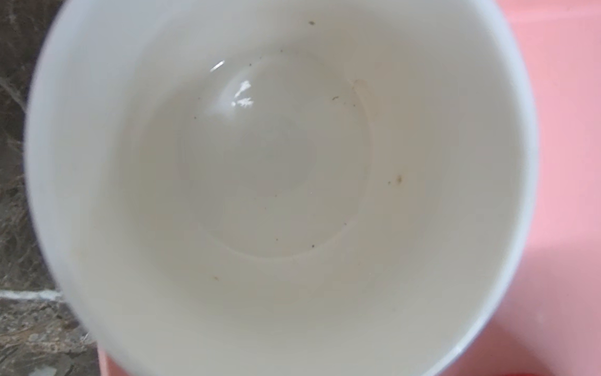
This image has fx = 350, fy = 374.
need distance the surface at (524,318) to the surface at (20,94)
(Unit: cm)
Around 23.5 cm.

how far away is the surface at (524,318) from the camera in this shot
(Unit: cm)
17.3 cm, roughly.

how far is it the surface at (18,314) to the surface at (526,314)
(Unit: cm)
Somewhere around 22.1 cm.

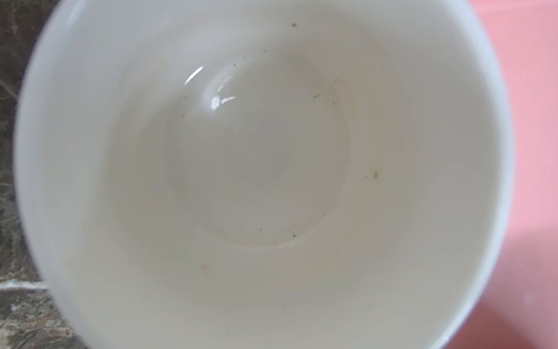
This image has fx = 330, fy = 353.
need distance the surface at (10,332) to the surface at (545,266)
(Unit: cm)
Around 24.8 cm.

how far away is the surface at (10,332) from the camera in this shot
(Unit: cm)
14.5 cm, roughly.

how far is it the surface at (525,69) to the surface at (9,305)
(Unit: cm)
Somewhere around 24.8 cm.

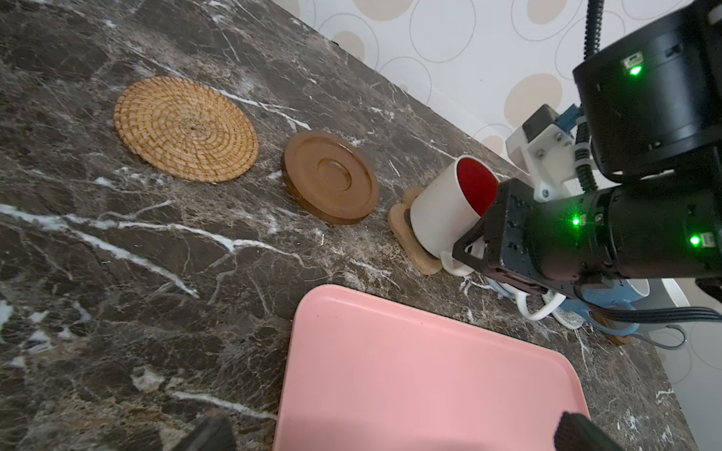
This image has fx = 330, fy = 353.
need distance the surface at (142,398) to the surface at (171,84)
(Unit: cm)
Around 24.7 cm.

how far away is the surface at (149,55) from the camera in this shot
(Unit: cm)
33.2 cm, roughly.

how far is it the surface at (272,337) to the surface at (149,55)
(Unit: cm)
Somewhere around 26.8 cm.

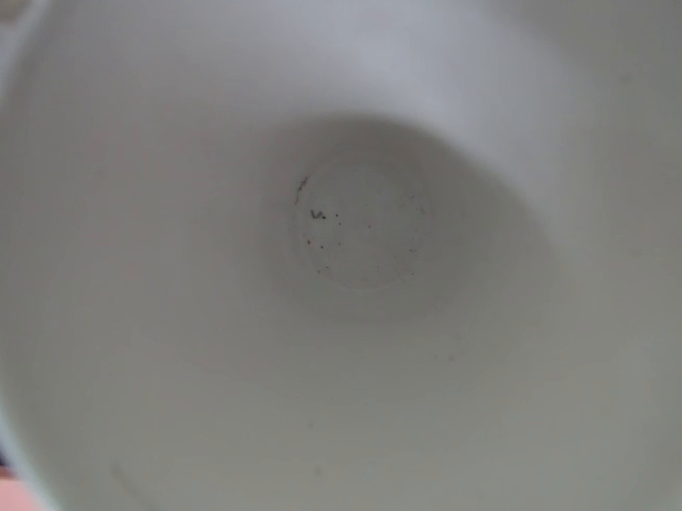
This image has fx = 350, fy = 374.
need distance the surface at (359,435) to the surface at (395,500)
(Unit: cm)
Around 1.3 cm.

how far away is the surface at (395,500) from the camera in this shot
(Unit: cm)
6.7 cm, roughly.

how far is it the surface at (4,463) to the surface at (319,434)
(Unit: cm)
Somewhere around 17.4 cm.

